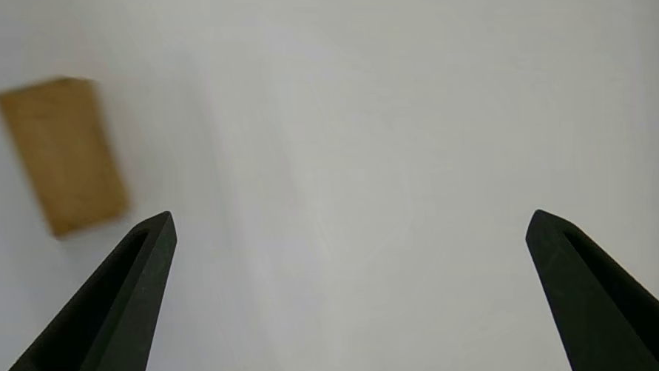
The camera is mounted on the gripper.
Question: Next: overall length of the rectangular block.
Answer: 2 inches.

Question: How wide does the rectangular block measure?
Answer: 1 inch.

